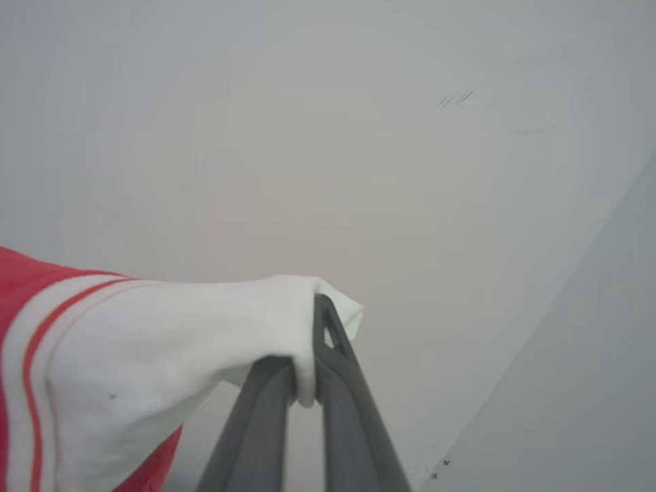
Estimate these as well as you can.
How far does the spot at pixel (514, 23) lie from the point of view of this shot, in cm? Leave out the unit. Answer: 38.4
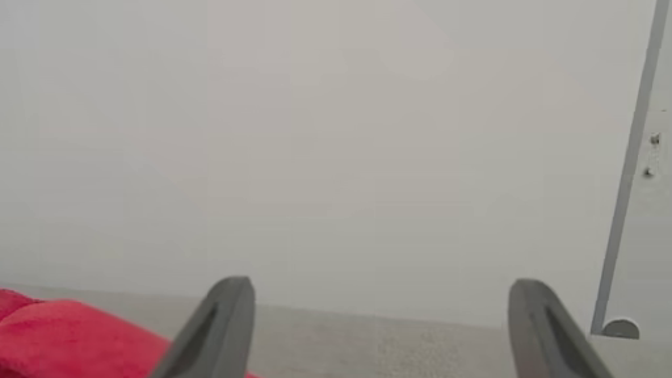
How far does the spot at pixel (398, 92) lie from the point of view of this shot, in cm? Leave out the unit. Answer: 62.9
